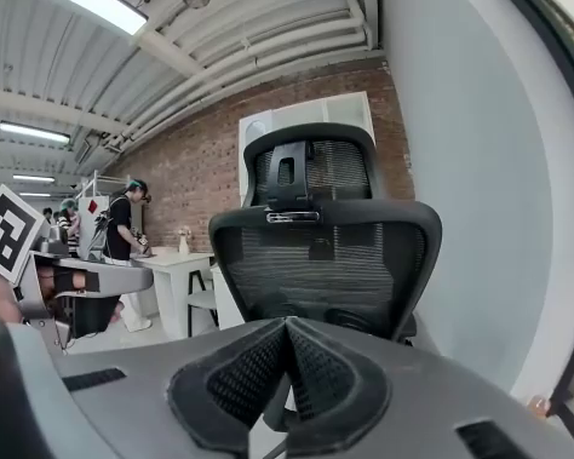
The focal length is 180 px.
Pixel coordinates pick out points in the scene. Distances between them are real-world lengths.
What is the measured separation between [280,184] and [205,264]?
1.755m

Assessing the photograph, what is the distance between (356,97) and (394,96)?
1.595 feet

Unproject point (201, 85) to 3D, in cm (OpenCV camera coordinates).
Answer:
(-94.0, -158.8, 160.2)

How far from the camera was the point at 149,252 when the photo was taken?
5.533 ft

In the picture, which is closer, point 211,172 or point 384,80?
point 384,80

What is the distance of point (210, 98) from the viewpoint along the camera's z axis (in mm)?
1782

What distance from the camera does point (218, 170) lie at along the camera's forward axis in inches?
74.79

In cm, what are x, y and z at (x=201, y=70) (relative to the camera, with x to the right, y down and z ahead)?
(-100.5, -186.8, 163.7)

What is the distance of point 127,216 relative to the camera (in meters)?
1.526

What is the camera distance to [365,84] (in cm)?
130.6

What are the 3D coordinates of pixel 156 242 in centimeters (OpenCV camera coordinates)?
(-194.1, 20.1, 239.9)

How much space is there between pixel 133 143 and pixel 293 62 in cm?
275.1

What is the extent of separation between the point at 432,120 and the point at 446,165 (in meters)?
0.279

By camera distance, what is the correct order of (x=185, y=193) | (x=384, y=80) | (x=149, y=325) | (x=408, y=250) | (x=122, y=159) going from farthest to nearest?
(x=122, y=159) > (x=185, y=193) > (x=149, y=325) > (x=384, y=80) > (x=408, y=250)

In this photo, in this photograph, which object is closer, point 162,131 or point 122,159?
point 162,131

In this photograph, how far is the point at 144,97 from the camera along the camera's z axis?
183.8 cm

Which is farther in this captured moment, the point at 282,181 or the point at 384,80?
the point at 384,80

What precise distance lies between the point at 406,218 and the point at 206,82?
230.4 centimetres

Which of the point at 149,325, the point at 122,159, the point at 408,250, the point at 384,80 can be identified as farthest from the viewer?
the point at 122,159

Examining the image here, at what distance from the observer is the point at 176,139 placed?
2170 mm

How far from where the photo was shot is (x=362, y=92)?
1.054 meters

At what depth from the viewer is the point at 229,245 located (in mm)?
437

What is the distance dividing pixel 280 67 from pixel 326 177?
1.839m
